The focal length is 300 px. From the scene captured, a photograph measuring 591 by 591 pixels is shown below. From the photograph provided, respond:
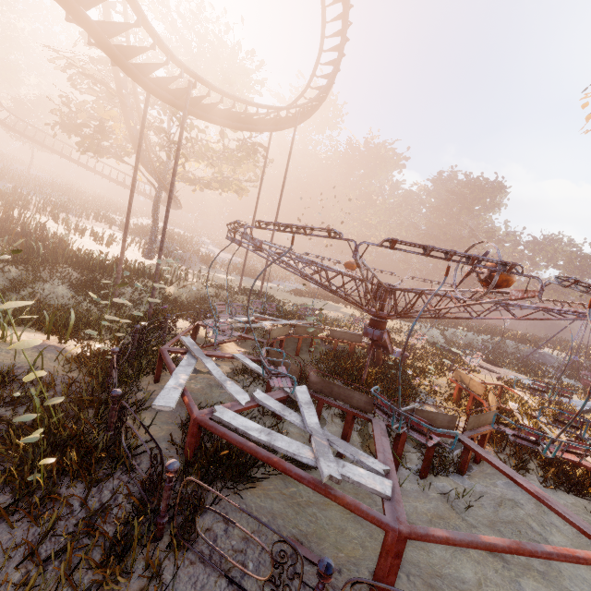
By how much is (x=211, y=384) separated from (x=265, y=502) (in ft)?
12.4

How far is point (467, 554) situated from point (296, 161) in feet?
217

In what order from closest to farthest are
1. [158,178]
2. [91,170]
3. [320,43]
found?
1. [320,43]
2. [158,178]
3. [91,170]

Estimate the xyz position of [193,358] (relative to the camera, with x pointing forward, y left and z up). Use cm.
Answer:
(693, 239, -148)

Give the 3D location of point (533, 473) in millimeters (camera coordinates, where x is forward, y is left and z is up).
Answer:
(6613, -5322, -3978)

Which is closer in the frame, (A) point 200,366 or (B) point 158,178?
(A) point 200,366

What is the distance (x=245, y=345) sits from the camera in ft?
42.7

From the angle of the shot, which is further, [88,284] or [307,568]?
[88,284]

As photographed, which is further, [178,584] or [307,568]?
[307,568]

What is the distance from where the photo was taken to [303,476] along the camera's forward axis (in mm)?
3916

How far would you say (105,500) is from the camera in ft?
12.8

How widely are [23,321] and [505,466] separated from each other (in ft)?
41.6

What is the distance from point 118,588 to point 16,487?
188 centimetres

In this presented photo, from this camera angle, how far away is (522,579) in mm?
4164

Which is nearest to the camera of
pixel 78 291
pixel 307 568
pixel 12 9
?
pixel 307 568

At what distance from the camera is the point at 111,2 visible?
15.1 metres

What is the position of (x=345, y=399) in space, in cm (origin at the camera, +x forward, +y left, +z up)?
(629, -107, -221)

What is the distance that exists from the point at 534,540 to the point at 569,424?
214 cm

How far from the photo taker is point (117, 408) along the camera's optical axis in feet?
15.5

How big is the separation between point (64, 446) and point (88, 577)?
189 centimetres

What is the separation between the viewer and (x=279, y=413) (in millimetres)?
5355

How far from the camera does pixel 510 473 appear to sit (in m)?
5.13

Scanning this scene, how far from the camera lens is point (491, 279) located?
15.9 feet
